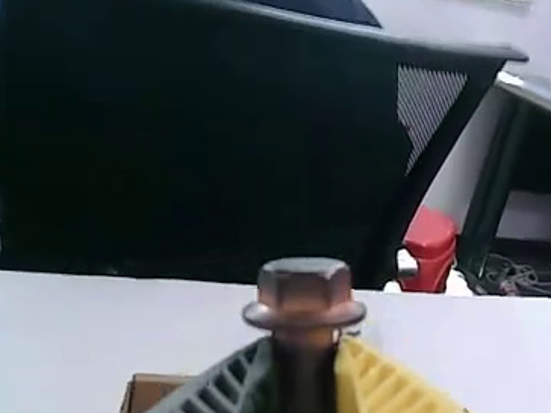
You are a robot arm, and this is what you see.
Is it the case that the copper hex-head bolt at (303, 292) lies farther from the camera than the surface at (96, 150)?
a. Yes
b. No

b

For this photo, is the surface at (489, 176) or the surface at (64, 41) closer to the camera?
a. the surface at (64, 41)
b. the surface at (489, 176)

a

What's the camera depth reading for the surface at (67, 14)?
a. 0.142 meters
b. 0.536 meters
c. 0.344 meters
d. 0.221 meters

b

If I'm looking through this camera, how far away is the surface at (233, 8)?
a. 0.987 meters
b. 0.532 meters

b

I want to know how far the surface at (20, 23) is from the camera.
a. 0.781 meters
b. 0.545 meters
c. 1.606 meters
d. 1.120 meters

b

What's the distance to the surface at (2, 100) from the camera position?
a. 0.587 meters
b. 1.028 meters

a

